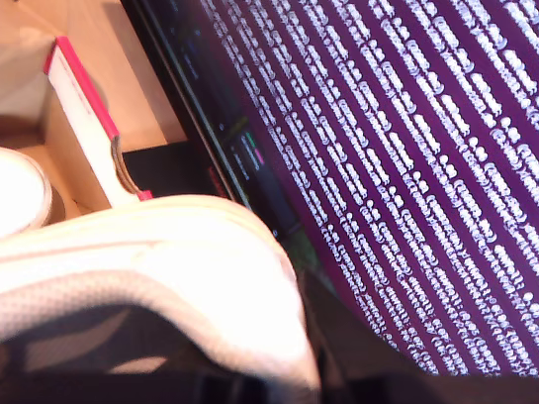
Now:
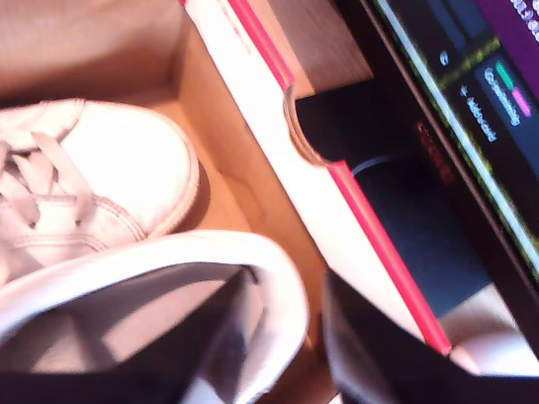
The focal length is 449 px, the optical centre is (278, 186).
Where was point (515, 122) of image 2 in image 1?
[257, 168]
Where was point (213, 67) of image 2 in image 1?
[67, 121]
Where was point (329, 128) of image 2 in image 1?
[172, 171]
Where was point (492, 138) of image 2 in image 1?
[247, 178]
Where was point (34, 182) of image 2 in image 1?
out of view
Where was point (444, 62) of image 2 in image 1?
[222, 129]
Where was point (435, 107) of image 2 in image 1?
[219, 157]
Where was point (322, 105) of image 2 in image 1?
[168, 154]
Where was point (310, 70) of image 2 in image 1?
[164, 127]
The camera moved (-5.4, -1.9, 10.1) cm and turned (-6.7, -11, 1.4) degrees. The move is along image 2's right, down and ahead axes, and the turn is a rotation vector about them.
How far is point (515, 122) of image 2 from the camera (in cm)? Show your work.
In image 1: (257, 168)
Lens distortion: small
Without the rotation = (257, 168) rotated by (6.7, 11, -1.4) degrees = (343, 114)
Shift in x = 343 − 515 = -172 px
Pixels from centre = 343 − 278 = 65 px
Depth = (focal length × move right − pixels from centre × move ahead) / shift = (449 × (-5.4) − 65 × 10.1) / (-172) = (-2424.6 − 656.5) / (-172) = -3081.1 / (-172) = 17.9 cm
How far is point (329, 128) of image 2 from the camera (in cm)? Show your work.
In image 1: (172, 171)
Lens distortion: small
Without the rotation = (172, 171) rotated by (6.7, 11, -1.4) degrees = (259, 120)
Shift in x = 259 − 329 = -70 px
Pixels from centre = 259 − 278 = -19 px
Depth = (focal length × move right − pixels from centre × move ahead) / shift = (449 × (-5.4) − (-19) × 10.1) / (-70) = (-2424.6 − (-191.9)) / (-70) = -2232.7 / (-70) = 31.9 cm
